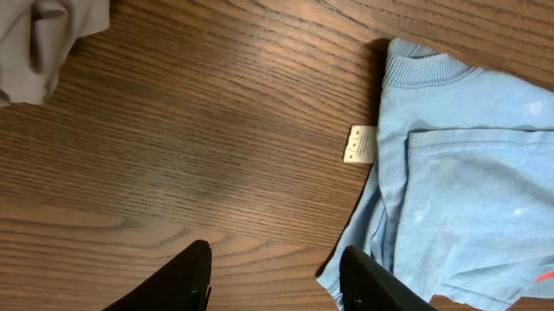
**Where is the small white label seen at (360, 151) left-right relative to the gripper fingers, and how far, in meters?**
right by 0.057 m

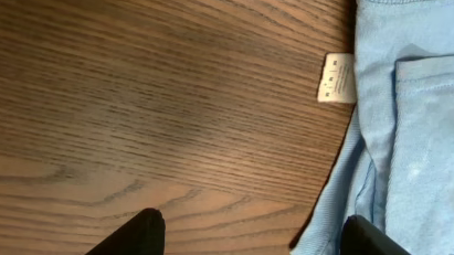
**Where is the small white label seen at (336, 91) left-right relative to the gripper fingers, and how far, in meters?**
right by 0.043 m

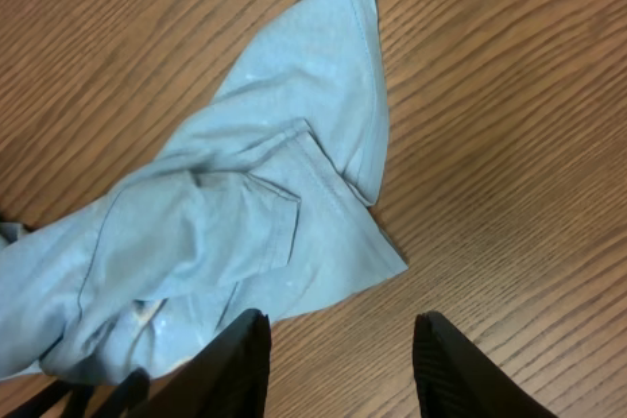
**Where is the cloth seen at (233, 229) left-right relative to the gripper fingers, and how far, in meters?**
left by 0.061 m

